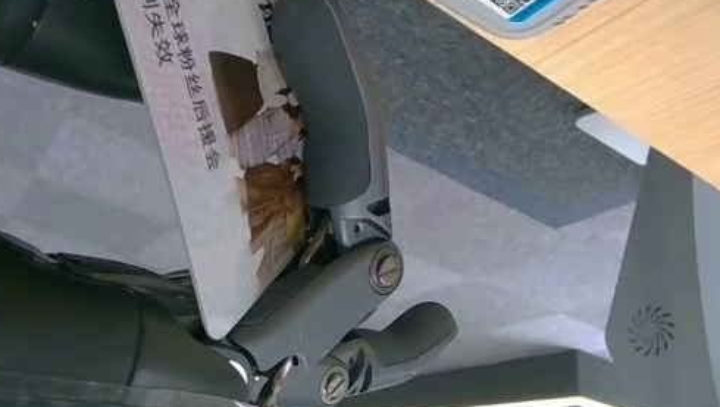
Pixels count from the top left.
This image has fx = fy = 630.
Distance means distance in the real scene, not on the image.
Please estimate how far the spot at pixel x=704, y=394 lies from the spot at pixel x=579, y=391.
Straight line: 221 cm.
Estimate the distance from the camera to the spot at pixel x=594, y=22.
I'd estimate 19 cm.
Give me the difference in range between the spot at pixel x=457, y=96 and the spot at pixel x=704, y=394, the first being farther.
41 cm.
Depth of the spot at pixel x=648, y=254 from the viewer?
I'd estimate 122 cm.
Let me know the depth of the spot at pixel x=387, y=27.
Looks like 129 cm.
